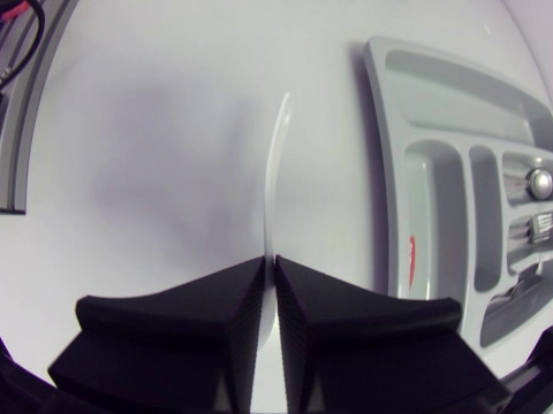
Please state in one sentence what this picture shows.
The picture shows a dark gripper at a slender white object above a pale surface, with a grey compartmented tray of metal cutlery on the right.
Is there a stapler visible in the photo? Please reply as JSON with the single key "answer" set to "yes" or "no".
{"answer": "no"}
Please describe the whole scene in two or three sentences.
Two dark gripper fingers extend from the bottom of the view and meet at a long, thin white object over a pale surface. To the right is a grey divided tray with metal cutlery in some of its compartments. A metallic rail-like structure and a dark cable are partly visible in the upper left corner.
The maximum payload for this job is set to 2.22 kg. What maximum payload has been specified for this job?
The specified maximum payload is 2.22 kg.
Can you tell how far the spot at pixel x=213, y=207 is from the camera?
~6.6 in
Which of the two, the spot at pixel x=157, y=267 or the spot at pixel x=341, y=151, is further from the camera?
the spot at pixel x=341, y=151
